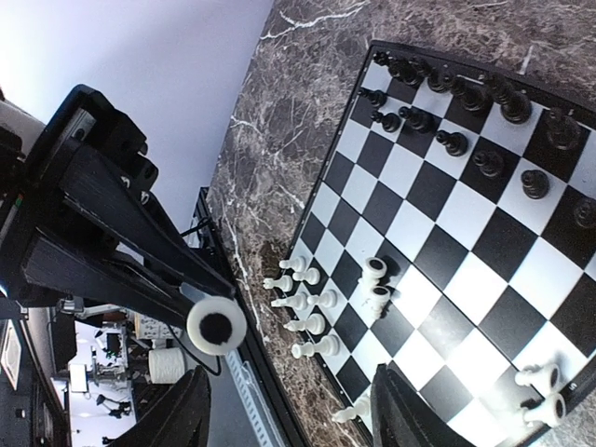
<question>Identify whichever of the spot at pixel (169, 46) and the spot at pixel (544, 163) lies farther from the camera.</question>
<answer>The spot at pixel (169, 46).</answer>
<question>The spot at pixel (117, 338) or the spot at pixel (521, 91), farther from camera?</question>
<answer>The spot at pixel (117, 338).</answer>
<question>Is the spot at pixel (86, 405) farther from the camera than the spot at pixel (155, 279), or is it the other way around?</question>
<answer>The spot at pixel (86, 405).</answer>
